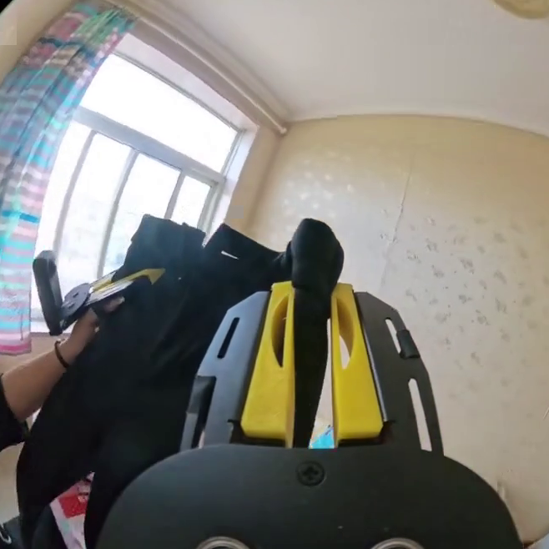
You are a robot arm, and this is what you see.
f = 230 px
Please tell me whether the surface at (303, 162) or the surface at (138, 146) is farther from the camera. the surface at (303, 162)
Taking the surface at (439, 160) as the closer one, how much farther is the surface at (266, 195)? 3.2 feet
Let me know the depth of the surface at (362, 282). 5.4 feet
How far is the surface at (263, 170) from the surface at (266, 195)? 0.9 feet
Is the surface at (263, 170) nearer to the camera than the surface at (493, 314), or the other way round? the surface at (493, 314)
